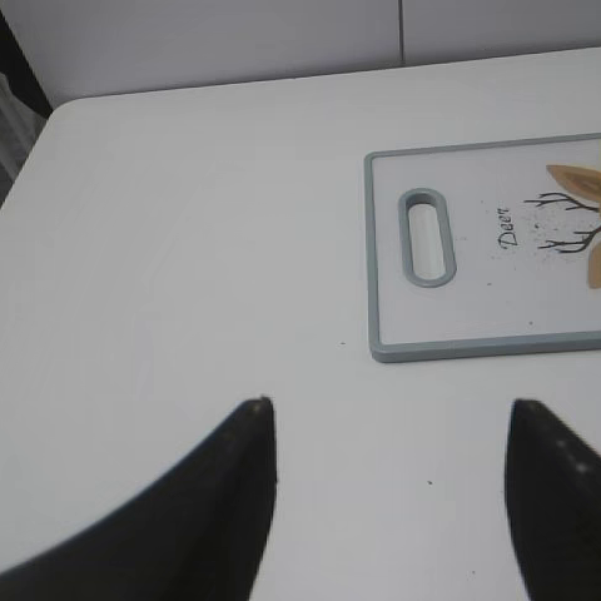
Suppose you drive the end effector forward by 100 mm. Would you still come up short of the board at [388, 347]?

Yes

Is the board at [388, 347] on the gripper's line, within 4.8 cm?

No

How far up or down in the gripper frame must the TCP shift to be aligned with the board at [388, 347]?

119 mm down

